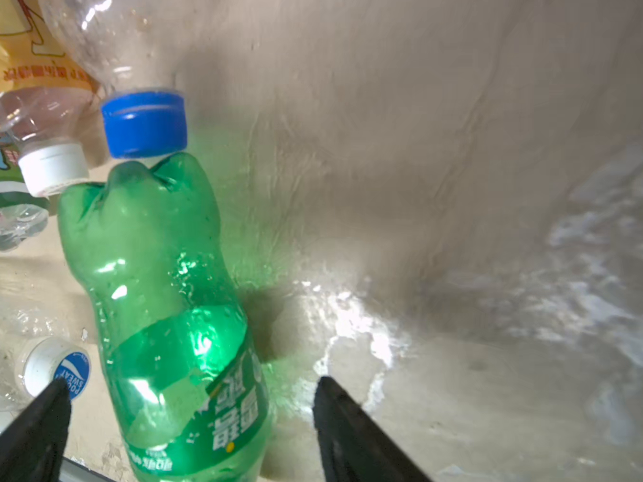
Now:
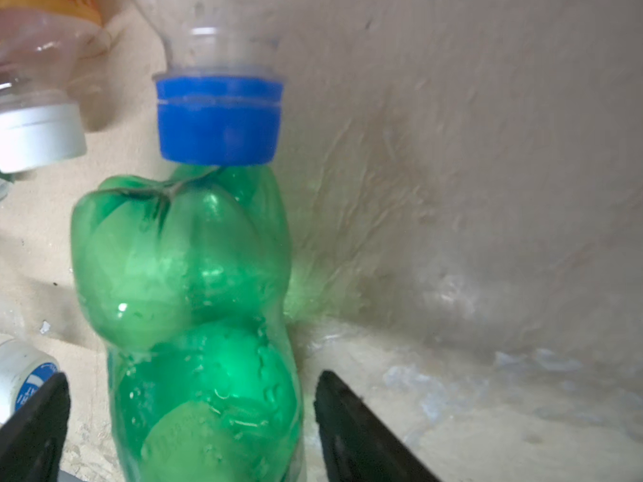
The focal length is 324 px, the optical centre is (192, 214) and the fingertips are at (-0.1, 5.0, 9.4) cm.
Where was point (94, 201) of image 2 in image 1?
[70, 193]
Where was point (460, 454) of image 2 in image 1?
[421, 395]
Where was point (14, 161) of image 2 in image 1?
[38, 185]
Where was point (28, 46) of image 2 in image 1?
[39, 108]
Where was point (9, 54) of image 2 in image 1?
[28, 116]
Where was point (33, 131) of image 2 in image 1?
[48, 162]
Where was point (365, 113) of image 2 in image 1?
[265, 107]
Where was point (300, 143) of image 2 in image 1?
[229, 139]
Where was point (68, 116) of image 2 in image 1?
[72, 151]
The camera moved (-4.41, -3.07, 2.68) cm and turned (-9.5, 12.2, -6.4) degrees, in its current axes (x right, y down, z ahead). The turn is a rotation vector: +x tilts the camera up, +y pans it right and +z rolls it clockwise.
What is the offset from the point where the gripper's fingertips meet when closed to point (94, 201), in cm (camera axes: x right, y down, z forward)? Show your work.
In image 1: (70, 193)
Lens distortion: small
Without the rotation = (70, 193) rotated by (9.5, -12.2, 6.4) degrees = (-16, 112)
Parallax in x = -16 - 94 = -110 px
Pixels from centre = -16 - 192 = -208 px
Depth = (focal length * move right - pixels from centre * move ahead) / parallax = (324 * (-4.41) - (-208) * 2.68) / (-110) = (-1428.84 - (-557.44)) / (-110) = -871.4 / (-110) = 7.9 cm
Right of the camera = (x - centre x) * depth / focal length = (94 - 192) * 7.9 / 324 = -2.4 cm
Down from the camera = (y - centre y) * depth / focal length = (201 - 214) * 7.9 / 324 = -0.3 cm
Offset = (right, down, depth) - fingertips = (-2.4, -0.3, 7.9) - (-0.1, 5.0, 9.4) = (-2.3, -5.3, -1.5) cm
Between the fingers? no
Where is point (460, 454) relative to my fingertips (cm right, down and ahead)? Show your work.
In image 1: (421, 395)
Lens distortion: small
Without the rotation = (421, 395) rotated by (9.5, -12.2, 6.4) degrees = (304, 332)
Parallax in x = 304 - 460 = -156 px
Pixels from centre = 304 - 192 = 112 px
Depth = (focal length * move right - pixels from centre * move ahead) / parallax = (324 * (-4.41) - 112 * 2.68) / (-156) = (-1428.84 - 300.16) / (-156) = -1729 / (-156) = 11.1 cm
Right of the camera: about 9.2 cm
Down from the camera: about 7.7 cm
Offset = (right, down, depth) - fingertips = (9.2, 7.7, 11.1) - (-0.1, 5.0, 9.4) = (9.3, 2.7, 1.7) cm
Between the fingers? no
